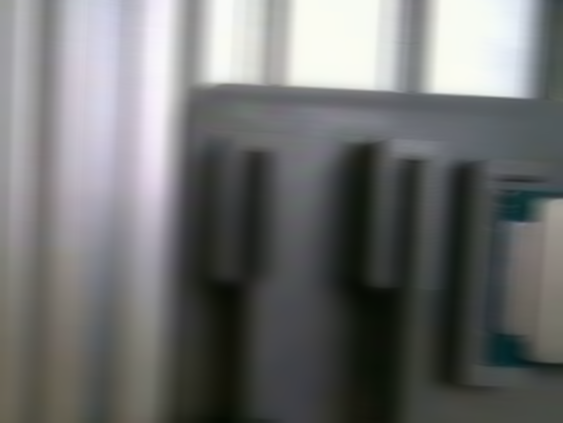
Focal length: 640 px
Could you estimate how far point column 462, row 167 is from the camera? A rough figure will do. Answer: Roughly 177 millimetres.
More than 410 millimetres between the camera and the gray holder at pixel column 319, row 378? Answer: No
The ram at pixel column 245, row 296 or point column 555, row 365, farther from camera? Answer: The more distant is point column 555, row 365.
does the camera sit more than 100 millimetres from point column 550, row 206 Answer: Yes
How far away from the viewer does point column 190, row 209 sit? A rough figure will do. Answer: Close to 172 millimetres.
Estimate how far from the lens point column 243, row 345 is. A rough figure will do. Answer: Approximately 157 millimetres.
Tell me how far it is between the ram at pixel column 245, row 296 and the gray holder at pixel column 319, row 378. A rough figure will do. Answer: Somewhere around 38 millimetres.
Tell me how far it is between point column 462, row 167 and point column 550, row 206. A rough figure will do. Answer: Roughly 23 millimetres in a straight line.
